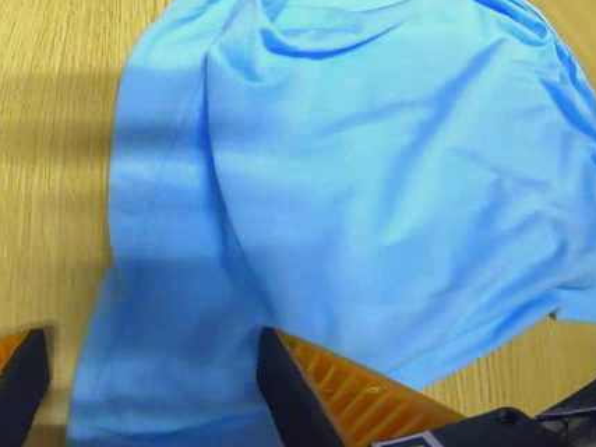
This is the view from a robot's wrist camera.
depth reading for the surface at (73, 249): 16.2 centimetres
range to the surface at (120, 401): 14.3 centimetres
farther from lens, the surface at (115, 407) or the surface at (378, 402): the surface at (115, 407)
camera depth of the surface at (507, 280): 20.8 centimetres
range to the surface at (291, 240): 18.4 centimetres
estimated 3D distance, the surface at (507, 280) to the surface at (73, 249): 20.2 centimetres
